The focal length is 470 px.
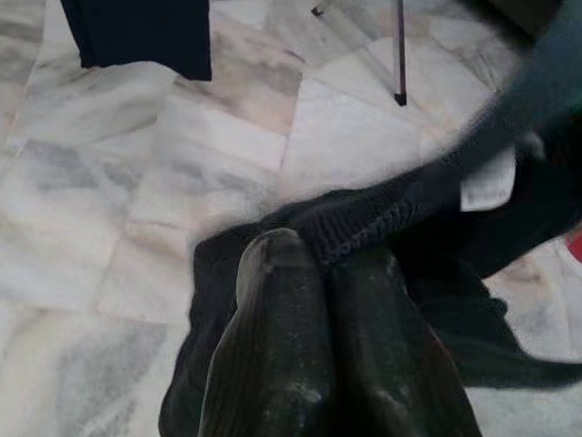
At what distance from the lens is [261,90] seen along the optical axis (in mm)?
1157

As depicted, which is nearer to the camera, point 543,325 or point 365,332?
point 365,332

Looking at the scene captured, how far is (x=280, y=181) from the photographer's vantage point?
101.3 cm

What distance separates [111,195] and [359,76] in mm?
723

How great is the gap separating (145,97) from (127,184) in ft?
0.84

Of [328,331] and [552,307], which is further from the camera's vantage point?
[552,307]

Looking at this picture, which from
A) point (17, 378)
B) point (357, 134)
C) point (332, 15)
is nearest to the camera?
point (17, 378)

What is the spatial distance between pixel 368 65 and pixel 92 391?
104.3cm

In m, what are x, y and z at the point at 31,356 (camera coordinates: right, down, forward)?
(-0.423, 0.225, 0.739)

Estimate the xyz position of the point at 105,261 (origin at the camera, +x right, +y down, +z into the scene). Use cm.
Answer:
(-34.4, 8.0, 84.9)

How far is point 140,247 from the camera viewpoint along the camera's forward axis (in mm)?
875

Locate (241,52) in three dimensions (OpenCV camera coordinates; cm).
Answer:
(-13.1, -44.5, 122.8)

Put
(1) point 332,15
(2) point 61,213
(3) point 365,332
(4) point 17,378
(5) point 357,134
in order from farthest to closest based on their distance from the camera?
(1) point 332,15 > (5) point 357,134 > (2) point 61,213 > (4) point 17,378 > (3) point 365,332

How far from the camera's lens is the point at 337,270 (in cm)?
7.4

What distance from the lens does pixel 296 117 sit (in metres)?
1.13

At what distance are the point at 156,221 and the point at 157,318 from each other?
7.94 inches

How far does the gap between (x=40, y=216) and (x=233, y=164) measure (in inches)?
15.81

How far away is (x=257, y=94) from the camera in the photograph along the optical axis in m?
1.15

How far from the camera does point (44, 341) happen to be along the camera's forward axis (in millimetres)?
756

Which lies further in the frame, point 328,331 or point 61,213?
point 61,213

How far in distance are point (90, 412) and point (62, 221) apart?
0.36 metres

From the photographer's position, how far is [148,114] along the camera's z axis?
1055mm

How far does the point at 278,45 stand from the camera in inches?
50.04
